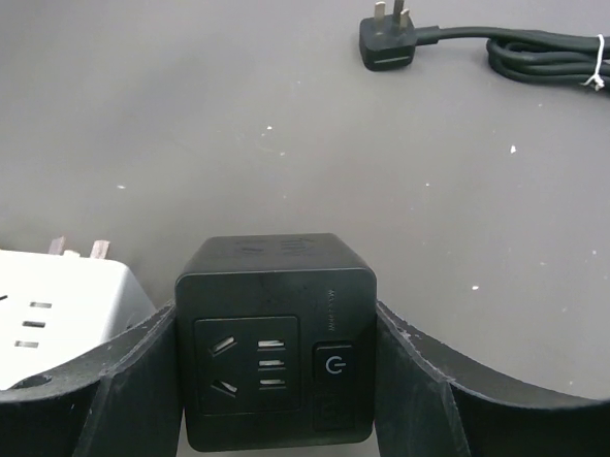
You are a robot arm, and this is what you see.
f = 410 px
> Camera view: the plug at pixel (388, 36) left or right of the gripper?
It's right for the plug at pixel (388, 36).
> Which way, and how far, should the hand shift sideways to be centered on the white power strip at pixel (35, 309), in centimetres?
My estimate is 7.8 cm to the left.
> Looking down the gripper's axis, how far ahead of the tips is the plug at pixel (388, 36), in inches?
That'd be 7.9 in.
